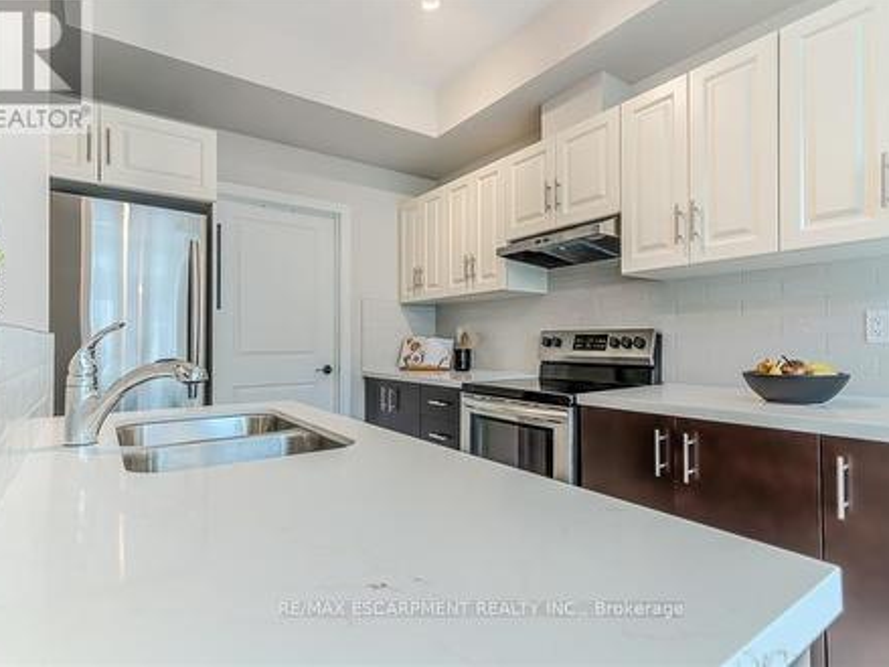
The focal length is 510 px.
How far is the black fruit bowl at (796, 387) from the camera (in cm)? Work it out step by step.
Edge pixels: (742, 377), (850, 378)
Actual size ≈ 33.7 cm
Apparent size = √((850 − 742)² + (378 − 377)²) = 108 px
Distance = focal length × actual size / apparent size = 510 × 33.7 / 108 = 159.1 cm
